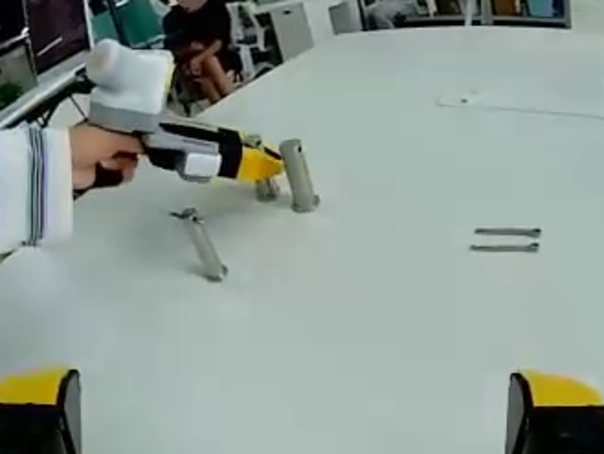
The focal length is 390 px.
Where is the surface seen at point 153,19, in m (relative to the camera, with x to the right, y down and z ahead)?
(-0.718, -1.016, 1.612)

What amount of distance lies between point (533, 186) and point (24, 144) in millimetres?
427

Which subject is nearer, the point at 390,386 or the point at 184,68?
the point at 390,386

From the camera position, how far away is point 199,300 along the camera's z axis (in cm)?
29.1

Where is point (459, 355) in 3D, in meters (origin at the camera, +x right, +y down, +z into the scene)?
(0.090, 0.074, 0.201)

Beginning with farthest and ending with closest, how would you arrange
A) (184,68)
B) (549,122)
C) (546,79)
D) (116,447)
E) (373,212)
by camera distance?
(184,68) > (546,79) > (549,122) > (373,212) > (116,447)

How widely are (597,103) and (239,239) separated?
0.491 meters

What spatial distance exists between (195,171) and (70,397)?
0.236 metres

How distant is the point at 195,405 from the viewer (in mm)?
214

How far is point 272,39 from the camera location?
11.381ft

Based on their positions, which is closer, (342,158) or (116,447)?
(116,447)

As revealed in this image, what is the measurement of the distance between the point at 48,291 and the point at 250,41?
3.595 m

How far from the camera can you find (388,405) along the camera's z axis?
189 millimetres

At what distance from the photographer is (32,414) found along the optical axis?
9.4 centimetres

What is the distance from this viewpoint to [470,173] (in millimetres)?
342

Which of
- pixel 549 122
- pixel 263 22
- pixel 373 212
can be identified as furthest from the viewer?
pixel 263 22

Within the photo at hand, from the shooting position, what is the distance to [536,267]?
234mm

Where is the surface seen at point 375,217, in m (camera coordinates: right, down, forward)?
(0.062, -0.007, 0.324)

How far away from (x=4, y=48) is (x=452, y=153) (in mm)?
5861

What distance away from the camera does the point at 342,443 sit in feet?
0.581

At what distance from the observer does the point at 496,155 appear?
356 mm

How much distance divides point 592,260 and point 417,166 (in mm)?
198

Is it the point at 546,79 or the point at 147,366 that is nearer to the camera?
the point at 147,366
